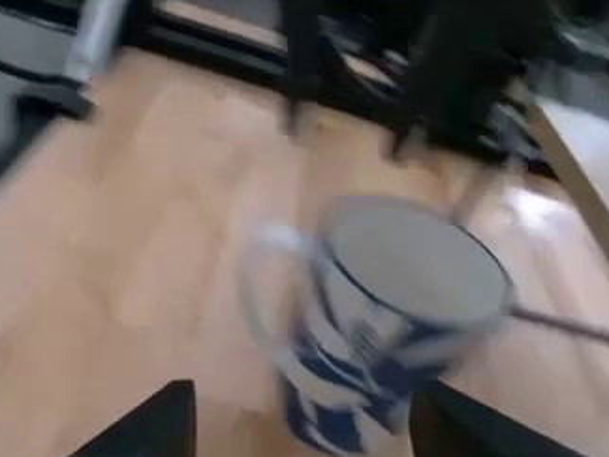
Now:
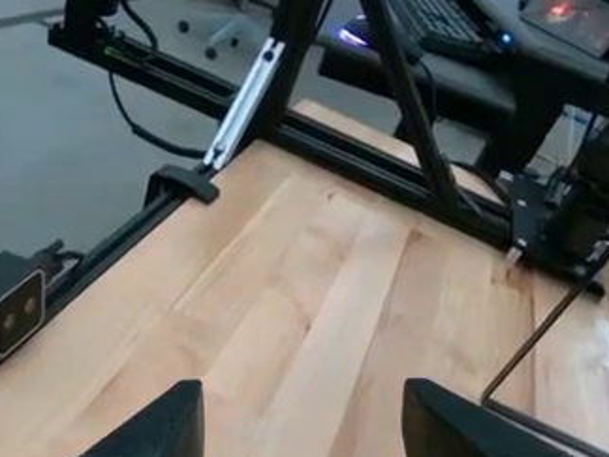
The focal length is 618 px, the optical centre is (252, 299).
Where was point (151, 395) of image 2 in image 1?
[57, 343]
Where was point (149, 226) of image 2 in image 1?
[24, 155]
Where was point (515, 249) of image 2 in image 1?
[420, 129]
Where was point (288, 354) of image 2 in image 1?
[206, 271]
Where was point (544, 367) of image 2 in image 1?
hidden
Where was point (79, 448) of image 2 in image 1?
out of view
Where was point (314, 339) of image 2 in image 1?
[232, 250]
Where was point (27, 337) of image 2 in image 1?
out of view
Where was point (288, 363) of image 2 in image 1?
[208, 281]
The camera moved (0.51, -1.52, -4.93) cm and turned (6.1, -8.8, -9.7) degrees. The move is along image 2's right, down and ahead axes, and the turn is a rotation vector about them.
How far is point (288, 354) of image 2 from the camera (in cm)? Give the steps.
In image 1: (206, 271)
Lens distortion: small
With the camera's turn undone = (206, 271) rotated by (-6.1, 8.8, 9.7) degrees = (301, 337)
Parallax in y = 337 − 354 = -17 px
Pixels from centre = 337 − 299 = 38 px
Depth = (focal length × move down − pixels from centre × move ahead) / parallax = (618 × (-1.52) − 38 × (-4.93)) / (-17) = (-939.36 − (-187.34)) / (-17) = -752.02 / (-17) = 44.2 cm
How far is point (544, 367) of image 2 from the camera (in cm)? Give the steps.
In image 1: hidden, so can't triangulate
Depth by eye ≈ 51.9 cm
